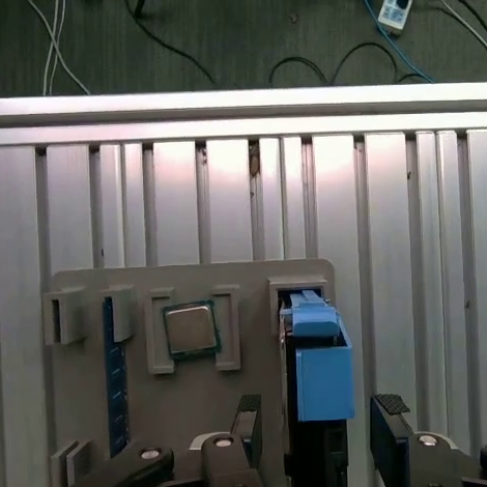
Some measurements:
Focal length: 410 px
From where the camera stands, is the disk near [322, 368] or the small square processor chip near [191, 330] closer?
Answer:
disk
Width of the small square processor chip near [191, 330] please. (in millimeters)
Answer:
35
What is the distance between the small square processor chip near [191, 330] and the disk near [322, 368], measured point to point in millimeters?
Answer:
160
